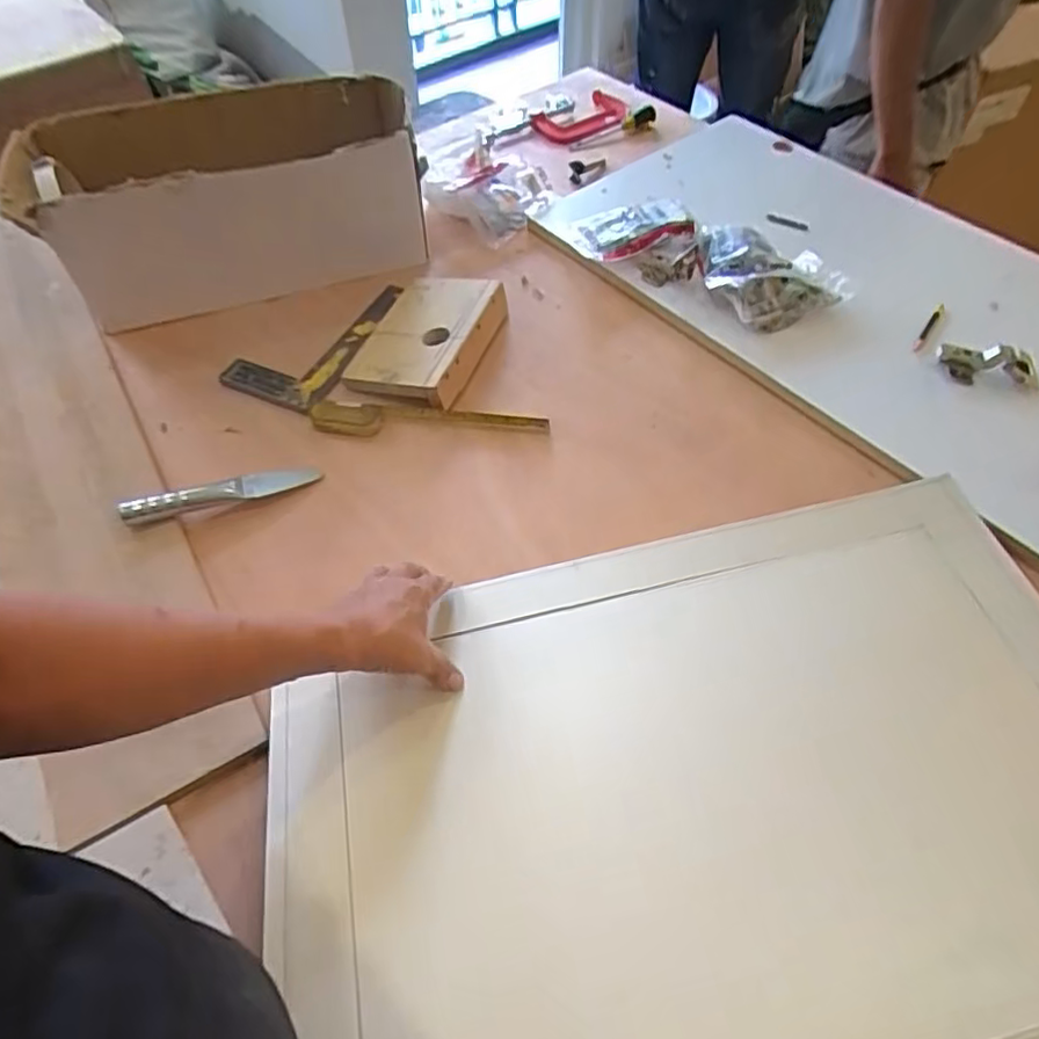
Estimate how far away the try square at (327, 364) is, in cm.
88.7
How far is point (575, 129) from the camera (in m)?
1.164
